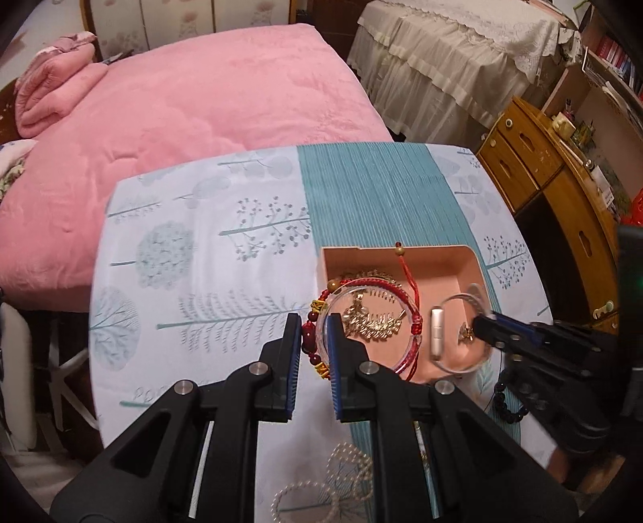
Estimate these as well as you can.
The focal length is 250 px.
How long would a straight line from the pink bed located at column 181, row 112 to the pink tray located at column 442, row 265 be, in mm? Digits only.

826

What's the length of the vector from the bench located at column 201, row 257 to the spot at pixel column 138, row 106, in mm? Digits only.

875

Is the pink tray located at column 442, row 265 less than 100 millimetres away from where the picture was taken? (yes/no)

No

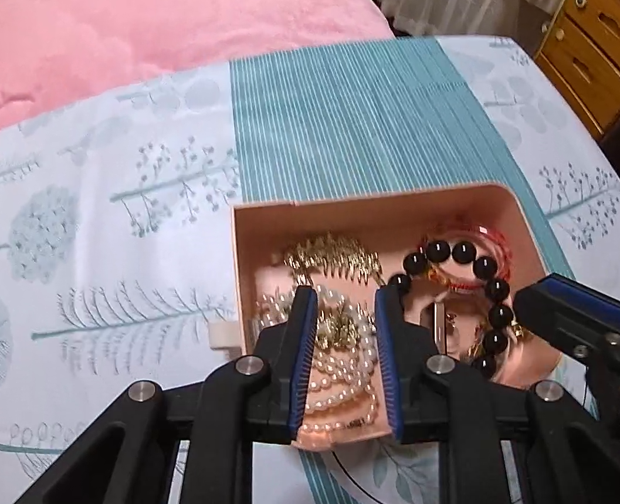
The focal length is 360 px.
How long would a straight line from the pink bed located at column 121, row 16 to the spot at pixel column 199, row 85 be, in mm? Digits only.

550

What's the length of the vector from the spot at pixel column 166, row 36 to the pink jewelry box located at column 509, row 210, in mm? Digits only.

664

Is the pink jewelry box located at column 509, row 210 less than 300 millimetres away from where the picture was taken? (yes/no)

Yes

